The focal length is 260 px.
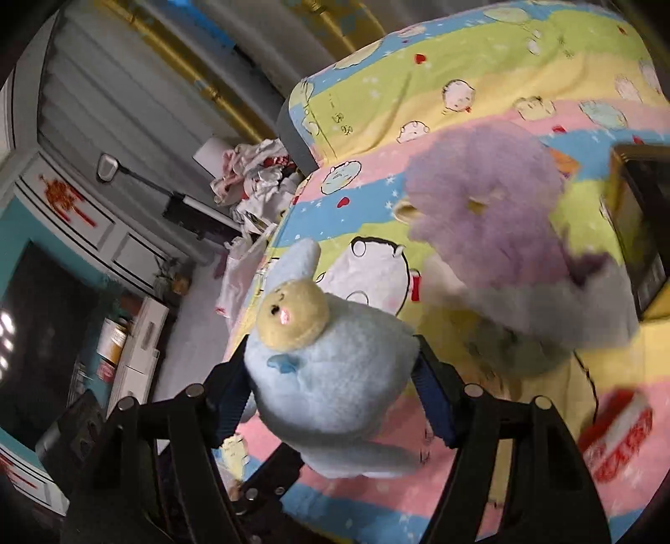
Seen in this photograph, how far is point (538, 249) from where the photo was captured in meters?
0.149

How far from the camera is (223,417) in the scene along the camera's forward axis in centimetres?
6.7

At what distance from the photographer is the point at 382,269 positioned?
0.322 meters

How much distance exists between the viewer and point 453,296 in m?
0.199

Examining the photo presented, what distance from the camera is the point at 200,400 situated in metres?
0.067

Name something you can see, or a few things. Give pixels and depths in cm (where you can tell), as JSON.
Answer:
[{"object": "cartoon-print blanket", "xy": [369, 201], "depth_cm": 40.9}, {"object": "light blue plush toy", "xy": [331, 377], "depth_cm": 8.1}, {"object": "purple mesh bath pouf", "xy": [486, 197]}]

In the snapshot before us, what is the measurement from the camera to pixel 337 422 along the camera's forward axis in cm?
7.8

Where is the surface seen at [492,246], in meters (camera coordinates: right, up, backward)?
(0.104, 0.018, -0.149)

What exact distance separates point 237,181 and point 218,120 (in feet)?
2.057

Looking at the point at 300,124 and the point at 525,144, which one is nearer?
the point at 525,144

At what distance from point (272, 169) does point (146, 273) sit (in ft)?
6.350

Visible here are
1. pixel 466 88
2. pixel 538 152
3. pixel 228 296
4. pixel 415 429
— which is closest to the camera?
pixel 538 152

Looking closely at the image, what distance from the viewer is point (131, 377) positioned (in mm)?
1300

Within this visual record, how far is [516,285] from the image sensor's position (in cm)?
14.8

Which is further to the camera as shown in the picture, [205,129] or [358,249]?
[205,129]

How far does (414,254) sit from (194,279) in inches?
86.01

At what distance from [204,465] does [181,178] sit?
66.01 inches

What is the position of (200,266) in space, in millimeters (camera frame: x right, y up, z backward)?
(-1228, 60, -2075)
